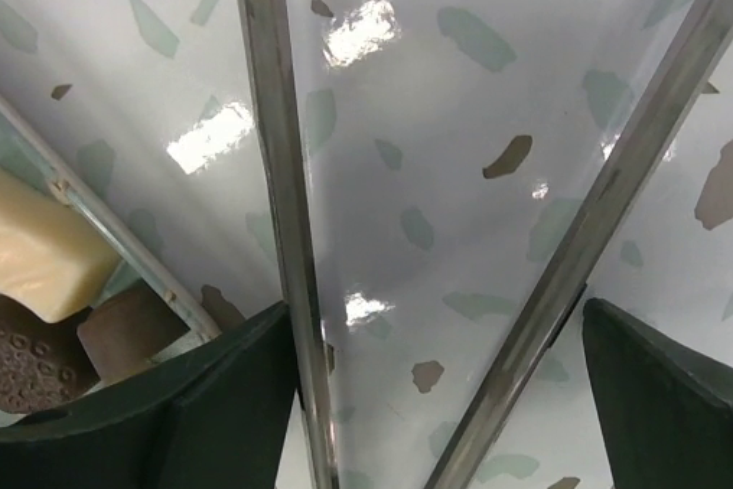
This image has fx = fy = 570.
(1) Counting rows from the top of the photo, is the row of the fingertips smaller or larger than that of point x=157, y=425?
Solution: Smaller
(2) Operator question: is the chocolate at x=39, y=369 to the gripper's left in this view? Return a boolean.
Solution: True
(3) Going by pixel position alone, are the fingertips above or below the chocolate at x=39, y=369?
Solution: Above
